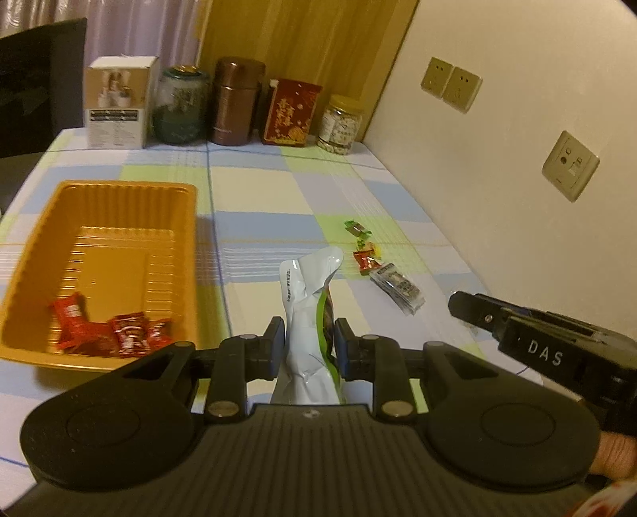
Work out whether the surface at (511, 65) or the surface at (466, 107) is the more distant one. The surface at (466, 107).
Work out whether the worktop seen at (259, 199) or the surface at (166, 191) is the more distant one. The worktop seen at (259, 199).
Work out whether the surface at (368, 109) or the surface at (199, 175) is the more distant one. The surface at (368, 109).
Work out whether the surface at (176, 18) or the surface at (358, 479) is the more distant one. The surface at (176, 18).
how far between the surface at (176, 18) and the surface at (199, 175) 113.8 centimeters.
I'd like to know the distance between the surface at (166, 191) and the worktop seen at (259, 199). 18.0 centimeters.
